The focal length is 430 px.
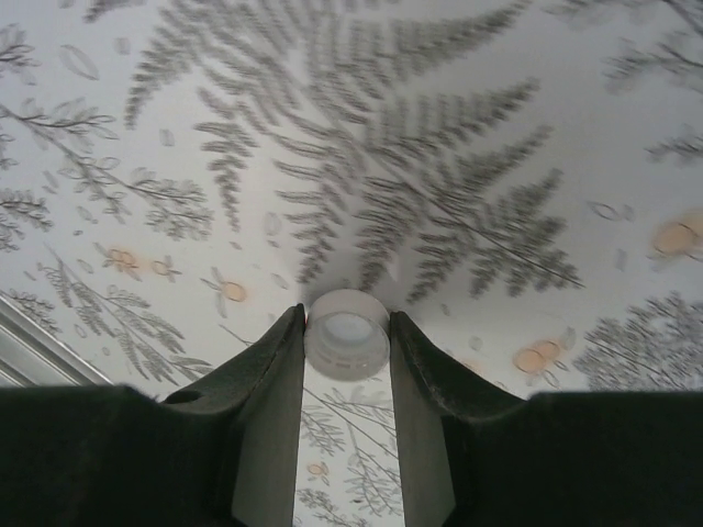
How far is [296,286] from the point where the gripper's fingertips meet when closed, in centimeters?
2.1

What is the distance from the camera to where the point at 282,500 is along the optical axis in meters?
0.085

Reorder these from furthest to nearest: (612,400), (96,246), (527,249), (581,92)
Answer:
(96,246) → (527,249) → (581,92) → (612,400)

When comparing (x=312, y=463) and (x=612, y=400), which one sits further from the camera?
(x=312, y=463)

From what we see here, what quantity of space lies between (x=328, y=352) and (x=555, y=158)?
0.091m

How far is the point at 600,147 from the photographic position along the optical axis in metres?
0.113

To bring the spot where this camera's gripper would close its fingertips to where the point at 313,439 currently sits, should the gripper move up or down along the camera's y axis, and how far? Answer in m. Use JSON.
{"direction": "down", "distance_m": 0.062}

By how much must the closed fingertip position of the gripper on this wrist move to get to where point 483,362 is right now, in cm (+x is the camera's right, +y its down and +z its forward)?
(5.0, 1.8, 0.9)

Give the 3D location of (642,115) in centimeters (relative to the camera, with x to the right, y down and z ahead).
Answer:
(7.3, -3.7, 10.8)

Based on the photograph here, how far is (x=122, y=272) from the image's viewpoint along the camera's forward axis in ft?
0.526

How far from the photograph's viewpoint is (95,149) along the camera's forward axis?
0.443ft

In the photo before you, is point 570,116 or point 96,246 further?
point 96,246

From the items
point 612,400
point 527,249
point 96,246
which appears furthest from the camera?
point 96,246

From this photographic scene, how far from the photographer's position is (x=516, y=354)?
154mm

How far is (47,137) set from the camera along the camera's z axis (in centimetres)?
13.5

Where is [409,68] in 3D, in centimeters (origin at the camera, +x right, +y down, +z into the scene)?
(1.4, -4.9, 11.0)

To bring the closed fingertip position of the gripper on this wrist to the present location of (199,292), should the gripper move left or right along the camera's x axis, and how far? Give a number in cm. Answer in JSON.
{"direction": "left", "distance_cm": 5.6}

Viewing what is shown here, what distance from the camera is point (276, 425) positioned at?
0.077m

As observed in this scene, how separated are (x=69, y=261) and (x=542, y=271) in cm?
16.8

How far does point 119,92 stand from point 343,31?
0.068 m

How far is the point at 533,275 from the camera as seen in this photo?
0.136 m

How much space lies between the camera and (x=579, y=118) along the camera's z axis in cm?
11.0

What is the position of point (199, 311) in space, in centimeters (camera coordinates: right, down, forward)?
(-5.9, 1.9, 16.5)

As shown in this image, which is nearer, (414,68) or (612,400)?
(612,400)

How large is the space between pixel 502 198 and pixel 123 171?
4.64 inches

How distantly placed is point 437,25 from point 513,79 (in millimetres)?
23

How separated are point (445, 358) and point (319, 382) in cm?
8.9
